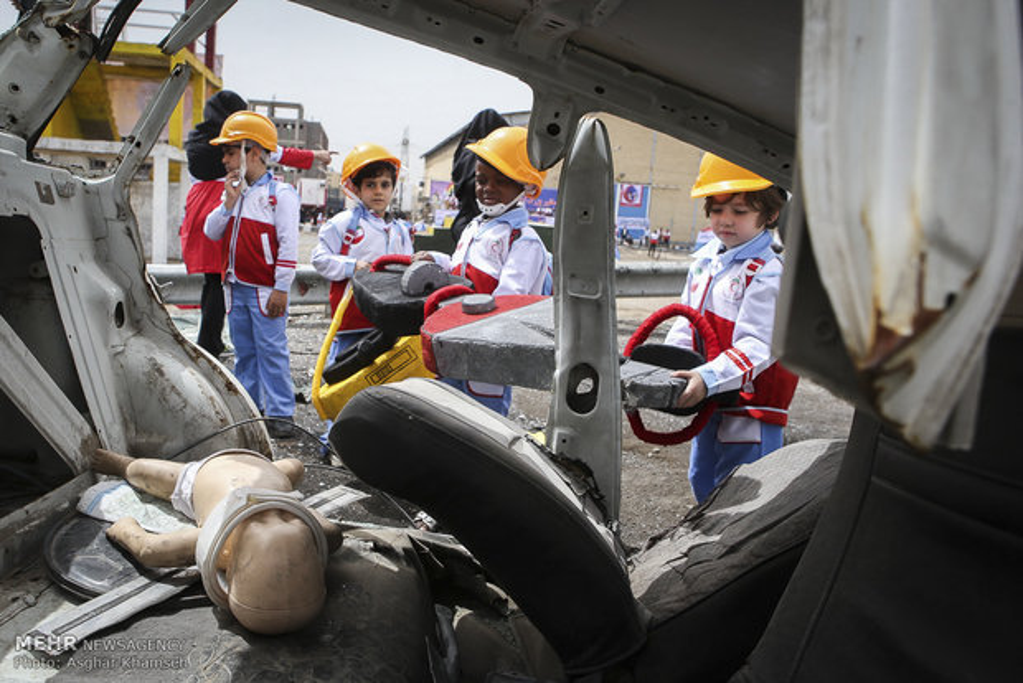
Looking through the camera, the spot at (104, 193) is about 2.11 m away.
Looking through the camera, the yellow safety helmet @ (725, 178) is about 2.31 m away.
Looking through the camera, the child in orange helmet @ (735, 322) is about 2.35 m away.
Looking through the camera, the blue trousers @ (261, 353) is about 3.60 m away.
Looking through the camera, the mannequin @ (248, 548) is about 1.41 m away.
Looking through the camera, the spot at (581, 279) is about 1.65 m away.
